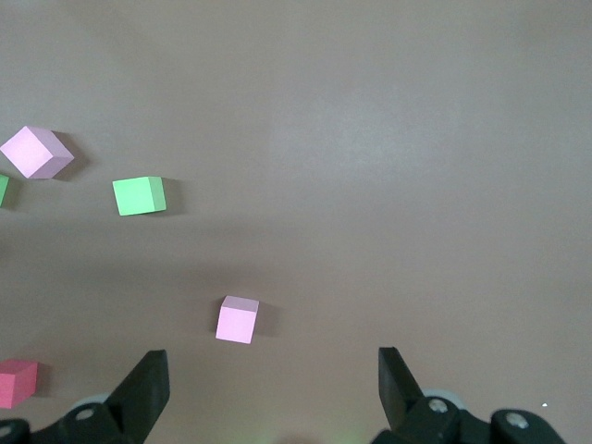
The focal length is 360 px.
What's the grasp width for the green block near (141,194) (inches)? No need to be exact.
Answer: Around 3 in.
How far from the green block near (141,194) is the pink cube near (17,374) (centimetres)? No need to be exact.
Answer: Around 41 cm.
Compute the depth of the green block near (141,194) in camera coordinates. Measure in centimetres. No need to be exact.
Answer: Around 59 cm.
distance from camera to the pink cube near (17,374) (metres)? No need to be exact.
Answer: Around 0.64 m.
